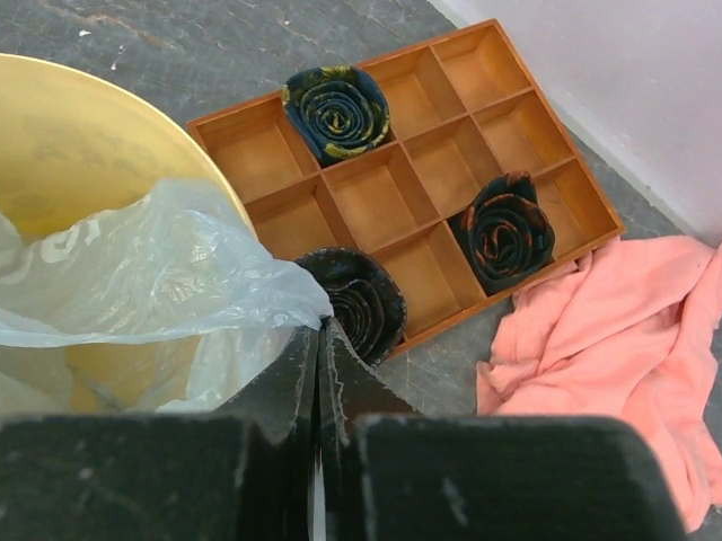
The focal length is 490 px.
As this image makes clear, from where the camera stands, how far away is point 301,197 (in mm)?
459

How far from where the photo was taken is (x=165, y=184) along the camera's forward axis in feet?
0.672

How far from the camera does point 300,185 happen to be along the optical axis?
0.430 metres

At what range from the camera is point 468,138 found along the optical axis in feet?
1.640

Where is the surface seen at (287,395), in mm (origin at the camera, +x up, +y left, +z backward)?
(-22, 13, -85)

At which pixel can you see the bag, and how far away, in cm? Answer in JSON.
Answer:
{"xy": [107, 271], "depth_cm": 20.5}

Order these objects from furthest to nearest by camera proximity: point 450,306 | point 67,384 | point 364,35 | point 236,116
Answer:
point 364,35
point 450,306
point 236,116
point 67,384

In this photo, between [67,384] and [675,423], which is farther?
[675,423]

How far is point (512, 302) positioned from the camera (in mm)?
499

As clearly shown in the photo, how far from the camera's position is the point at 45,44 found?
0.449 metres

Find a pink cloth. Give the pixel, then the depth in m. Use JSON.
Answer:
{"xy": [626, 338], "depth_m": 0.483}

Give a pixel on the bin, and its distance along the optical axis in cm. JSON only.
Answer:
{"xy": [17, 123], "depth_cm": 22.2}

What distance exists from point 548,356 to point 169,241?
385 mm

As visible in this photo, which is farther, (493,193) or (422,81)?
(422,81)

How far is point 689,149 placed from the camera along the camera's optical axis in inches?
21.10

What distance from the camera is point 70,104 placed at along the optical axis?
0.216m

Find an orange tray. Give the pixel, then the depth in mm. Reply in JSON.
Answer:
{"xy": [434, 169], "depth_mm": 512}

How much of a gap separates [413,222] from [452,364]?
142 mm

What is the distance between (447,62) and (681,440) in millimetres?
436

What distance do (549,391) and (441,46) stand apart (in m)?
0.354

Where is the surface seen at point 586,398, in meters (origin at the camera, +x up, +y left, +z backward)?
(-0.115, -0.200, -0.450)
